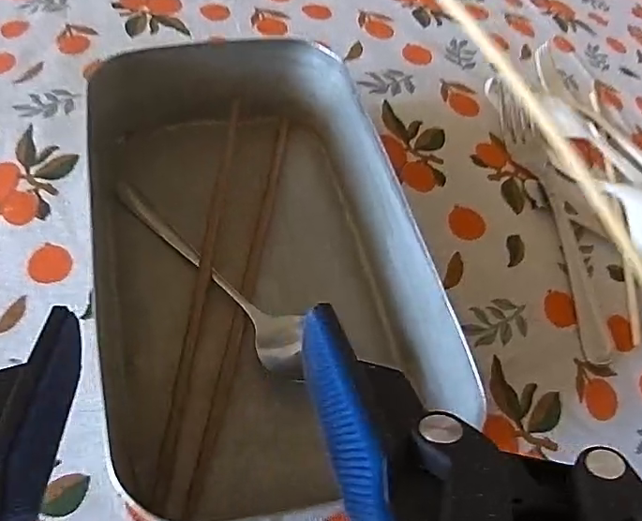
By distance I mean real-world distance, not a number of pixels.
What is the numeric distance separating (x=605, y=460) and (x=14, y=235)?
0.253 metres

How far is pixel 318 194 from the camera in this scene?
287 mm

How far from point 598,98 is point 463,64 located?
11.1 cm

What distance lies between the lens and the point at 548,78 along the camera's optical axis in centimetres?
37.8

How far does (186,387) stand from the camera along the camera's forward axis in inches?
8.81

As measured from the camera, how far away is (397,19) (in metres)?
0.386

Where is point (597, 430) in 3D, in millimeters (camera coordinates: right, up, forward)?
(134, -83, 245)

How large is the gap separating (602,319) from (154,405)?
22.3 centimetres

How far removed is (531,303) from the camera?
27.6 centimetres

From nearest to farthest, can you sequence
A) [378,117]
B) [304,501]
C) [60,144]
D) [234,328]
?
[304,501], [234,328], [60,144], [378,117]

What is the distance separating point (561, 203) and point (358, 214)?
127mm

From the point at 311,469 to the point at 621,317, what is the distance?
18.3cm

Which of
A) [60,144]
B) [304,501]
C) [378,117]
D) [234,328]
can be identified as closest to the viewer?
[304,501]

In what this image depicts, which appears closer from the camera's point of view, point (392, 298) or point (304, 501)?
point (304, 501)

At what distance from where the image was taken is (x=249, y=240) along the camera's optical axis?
0.873ft

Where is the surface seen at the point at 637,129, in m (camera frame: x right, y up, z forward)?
(0.237, 0.083, 0.370)

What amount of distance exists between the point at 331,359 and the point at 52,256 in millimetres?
184

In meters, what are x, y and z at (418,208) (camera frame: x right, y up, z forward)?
(0.051, 0.026, 0.295)

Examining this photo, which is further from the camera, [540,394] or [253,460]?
[540,394]

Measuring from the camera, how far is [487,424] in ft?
0.785

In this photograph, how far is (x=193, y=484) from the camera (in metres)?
0.204

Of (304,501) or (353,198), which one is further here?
(353,198)

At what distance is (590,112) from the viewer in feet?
1.177
